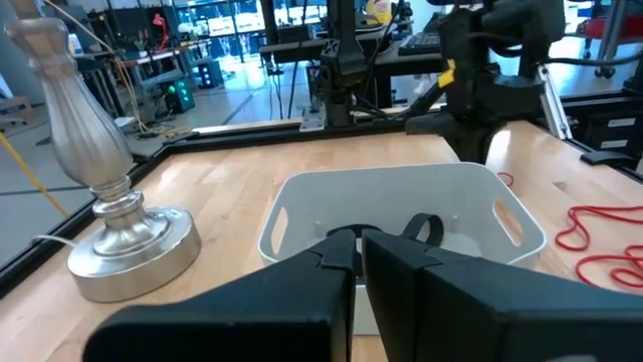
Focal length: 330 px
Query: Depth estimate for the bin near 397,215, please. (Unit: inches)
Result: 13.4 inches
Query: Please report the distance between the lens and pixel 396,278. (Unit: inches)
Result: 2.9 inches
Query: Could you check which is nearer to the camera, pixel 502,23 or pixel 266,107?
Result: Pixel 502,23
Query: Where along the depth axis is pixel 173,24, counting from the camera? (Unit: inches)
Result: 156.9 inches
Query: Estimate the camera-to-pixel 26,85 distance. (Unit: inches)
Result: 180.2 inches
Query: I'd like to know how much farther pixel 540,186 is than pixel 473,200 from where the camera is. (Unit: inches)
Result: 3.8 inches
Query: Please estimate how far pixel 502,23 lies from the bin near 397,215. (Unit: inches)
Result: 9.2 inches
